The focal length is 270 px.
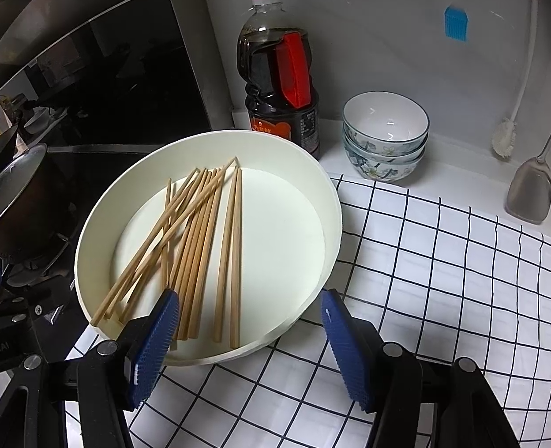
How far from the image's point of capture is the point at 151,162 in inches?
13.27

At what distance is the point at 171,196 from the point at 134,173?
6.3 cm

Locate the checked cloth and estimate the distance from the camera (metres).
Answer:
(425,284), 0.268 metres

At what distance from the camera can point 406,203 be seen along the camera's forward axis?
0.320 metres

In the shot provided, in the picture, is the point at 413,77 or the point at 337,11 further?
the point at 413,77

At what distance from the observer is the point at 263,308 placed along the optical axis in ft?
0.827

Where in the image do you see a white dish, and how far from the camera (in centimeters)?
[306,178], 30.8 centimeters

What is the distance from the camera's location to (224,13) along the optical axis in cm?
31.8

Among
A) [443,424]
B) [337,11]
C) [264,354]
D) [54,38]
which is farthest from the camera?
[54,38]

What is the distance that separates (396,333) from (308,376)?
99mm

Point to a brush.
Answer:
(504, 138)

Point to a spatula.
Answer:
(530,191)

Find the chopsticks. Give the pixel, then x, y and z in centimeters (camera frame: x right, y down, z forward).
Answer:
(200,240), at (-8.5, 1.9, 29.9)

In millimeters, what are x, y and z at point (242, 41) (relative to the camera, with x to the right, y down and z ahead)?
(-35, -222, 274)

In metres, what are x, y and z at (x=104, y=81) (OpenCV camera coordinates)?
(-0.306, -0.269, 0.378)

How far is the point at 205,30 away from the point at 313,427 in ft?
1.693

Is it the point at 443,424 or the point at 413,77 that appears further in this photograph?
the point at 413,77

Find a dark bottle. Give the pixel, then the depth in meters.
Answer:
(279, 77), 0.296 meters

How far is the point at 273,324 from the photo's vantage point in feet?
0.791

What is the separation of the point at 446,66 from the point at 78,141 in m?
0.832

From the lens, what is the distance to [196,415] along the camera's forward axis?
0.206m

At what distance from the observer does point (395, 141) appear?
0.280 m

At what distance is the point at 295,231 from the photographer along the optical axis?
0.995ft
